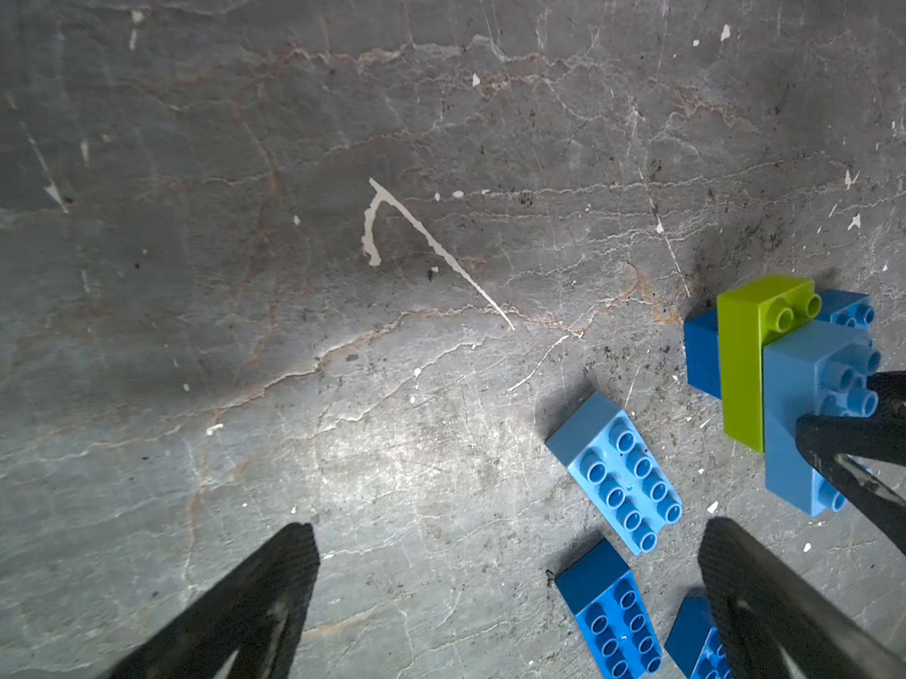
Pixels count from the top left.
Would cropping away the left half of this picture keep the small blue brick at (598,584) in view?
A. no
B. yes
B
Which of the lime-green brick at (774,305) or the blue square studded brick at (598,447) survives longer if the picture is cropped downward from its top?
A. the blue square studded brick
B. the lime-green brick
A
If the small blue brick at (598,584) tows the lime-green brick at (774,305) behind it, which way is the pair heading in the image, left or right?
A. right
B. left
B
Quick one: tapping the blue square studded brick at (598,447) to move it farther from the lime-green brick at (774,305). left or right side, as seen in the image?
A. left
B. right
B
Turning the photo upside down by flipping it top to bottom, on which side would the blue square studded brick at (598,447) appear, right or left?
A. right
B. left
A
